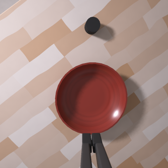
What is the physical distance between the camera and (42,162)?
278 mm

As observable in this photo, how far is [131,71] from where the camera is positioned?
0.28 meters

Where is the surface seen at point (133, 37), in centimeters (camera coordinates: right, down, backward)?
(10.3, -9.7, -27.8)

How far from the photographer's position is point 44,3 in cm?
24.3

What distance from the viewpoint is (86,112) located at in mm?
276

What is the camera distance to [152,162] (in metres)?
0.32

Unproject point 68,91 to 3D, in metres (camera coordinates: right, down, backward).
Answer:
(-0.031, 0.014, -0.261)

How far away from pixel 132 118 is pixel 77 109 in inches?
4.93

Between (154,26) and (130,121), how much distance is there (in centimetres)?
20.6

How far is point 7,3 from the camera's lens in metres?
1.06

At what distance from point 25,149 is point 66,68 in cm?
18.9

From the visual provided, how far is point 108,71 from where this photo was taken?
0.26 m

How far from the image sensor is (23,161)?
0.890ft

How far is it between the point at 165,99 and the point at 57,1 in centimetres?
30.5
